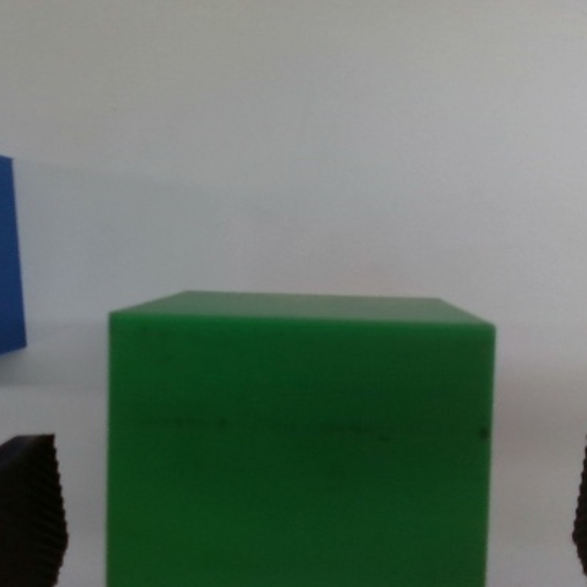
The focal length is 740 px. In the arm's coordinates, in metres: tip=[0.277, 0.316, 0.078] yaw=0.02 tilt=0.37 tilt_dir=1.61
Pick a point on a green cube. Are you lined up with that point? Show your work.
Green cube: pixel (300, 401)
Going straight down, the gripper lands at: (330, 496)
Gap right in the picture ≈ -0.004 m
Gap up in the picture ≈ 0.016 m
Picture right, in the arm's axes = (cos(yaw), sin(yaw)) = (cos(0.02), sin(0.02)) = (1.000, 0.020)
Picture up, in the arm's axes = (-sin(yaw), cos(yaw)) = (-0.020, 1.000)
Move = gap right * picture right + gap up * picture up = -0.004 * (1.000, 0.020) + 0.016 * (-0.020, 1.000) = (-0.004, 0.016) m
Target = tip + move = (0.277, 0.316) + (-0.004, 0.016) = (0.273, 0.332) m
Distance to move = sqrt((-0.004)^2 + 0.016^2) = 0.016 m
Lined up (within 0.02 m)? 0.016 < 0.02, so yes
